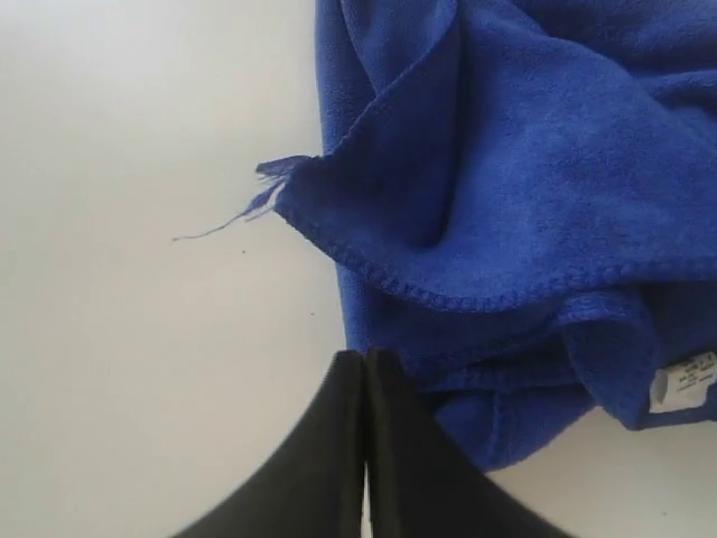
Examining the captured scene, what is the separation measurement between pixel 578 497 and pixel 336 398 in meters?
0.182

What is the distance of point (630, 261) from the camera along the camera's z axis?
6.29 inches

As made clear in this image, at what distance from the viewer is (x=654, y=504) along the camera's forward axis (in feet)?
0.731

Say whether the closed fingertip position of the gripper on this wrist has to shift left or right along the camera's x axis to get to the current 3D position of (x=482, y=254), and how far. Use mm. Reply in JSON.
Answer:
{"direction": "right", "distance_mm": 43}

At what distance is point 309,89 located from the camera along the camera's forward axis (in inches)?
10.25

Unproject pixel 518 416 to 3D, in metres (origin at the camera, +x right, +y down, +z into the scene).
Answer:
(0.060, 0.064, 0.206)

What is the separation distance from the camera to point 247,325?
25.6 centimetres

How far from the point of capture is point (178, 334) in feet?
0.847

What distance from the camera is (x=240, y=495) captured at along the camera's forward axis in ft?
0.222

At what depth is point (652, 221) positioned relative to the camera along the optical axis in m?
0.167

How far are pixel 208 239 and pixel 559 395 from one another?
165mm

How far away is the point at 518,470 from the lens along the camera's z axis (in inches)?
9.20

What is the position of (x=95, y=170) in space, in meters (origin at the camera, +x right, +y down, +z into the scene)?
(-0.126, -0.035, 0.269)

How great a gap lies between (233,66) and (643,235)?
0.194m

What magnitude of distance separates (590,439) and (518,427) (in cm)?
4.6

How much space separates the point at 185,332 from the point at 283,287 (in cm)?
5.1

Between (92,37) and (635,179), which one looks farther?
(92,37)

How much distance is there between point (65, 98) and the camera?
10.83 inches

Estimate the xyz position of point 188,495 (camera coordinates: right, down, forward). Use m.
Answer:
(-0.075, 0.113, 0.250)

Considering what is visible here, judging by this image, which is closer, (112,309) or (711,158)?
(711,158)

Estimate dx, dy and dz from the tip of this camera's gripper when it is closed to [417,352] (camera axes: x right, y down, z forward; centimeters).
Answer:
(2.2, 1.1, 9.6)

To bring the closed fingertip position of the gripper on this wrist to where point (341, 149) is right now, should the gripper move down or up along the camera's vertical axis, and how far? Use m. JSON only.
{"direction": "up", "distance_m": 0.068}

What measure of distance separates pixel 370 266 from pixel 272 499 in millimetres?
130

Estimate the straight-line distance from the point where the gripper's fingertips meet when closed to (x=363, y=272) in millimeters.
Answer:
77

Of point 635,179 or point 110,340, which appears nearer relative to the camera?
point 635,179
